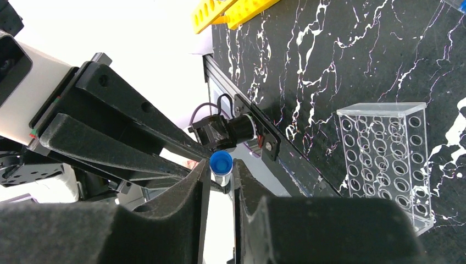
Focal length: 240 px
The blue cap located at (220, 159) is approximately 1.3 cm in width.
